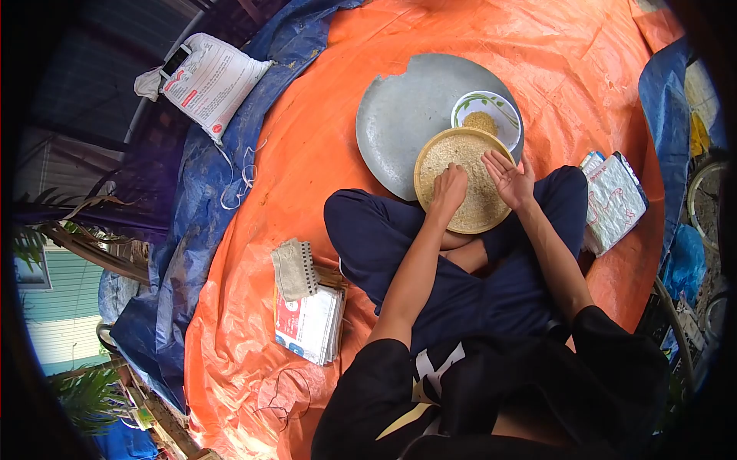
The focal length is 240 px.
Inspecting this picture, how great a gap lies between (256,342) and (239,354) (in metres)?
0.143

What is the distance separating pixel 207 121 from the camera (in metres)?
0.737

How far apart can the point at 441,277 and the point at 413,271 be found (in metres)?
0.083

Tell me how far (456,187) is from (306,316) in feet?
1.798

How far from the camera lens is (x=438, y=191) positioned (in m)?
0.501

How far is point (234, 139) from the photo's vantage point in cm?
85.4

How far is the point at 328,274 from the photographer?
682 millimetres

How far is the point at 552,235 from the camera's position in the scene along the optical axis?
382 millimetres

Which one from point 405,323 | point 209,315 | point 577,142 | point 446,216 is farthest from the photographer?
point 209,315

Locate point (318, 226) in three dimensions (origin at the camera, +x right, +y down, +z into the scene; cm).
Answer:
(-18.4, 1.2, 73.5)

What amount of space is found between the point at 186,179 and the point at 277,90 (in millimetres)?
571

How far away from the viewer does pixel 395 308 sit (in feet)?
1.224

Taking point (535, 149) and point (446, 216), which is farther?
point (535, 149)

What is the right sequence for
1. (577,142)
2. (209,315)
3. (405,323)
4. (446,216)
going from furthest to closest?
1. (209,315)
2. (577,142)
3. (446,216)
4. (405,323)

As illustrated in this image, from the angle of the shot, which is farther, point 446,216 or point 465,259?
point 465,259

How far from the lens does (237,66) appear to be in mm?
666

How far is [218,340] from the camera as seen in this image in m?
0.806

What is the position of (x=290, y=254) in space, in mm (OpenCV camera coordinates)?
(-260, 98, 675)

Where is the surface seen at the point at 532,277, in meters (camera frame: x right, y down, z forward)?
(0.308, 0.109, 0.387)

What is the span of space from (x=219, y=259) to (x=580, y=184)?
1217 millimetres

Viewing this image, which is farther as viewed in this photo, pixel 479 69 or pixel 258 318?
pixel 258 318

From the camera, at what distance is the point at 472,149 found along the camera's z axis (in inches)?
21.86

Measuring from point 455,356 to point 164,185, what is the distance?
4.048 feet
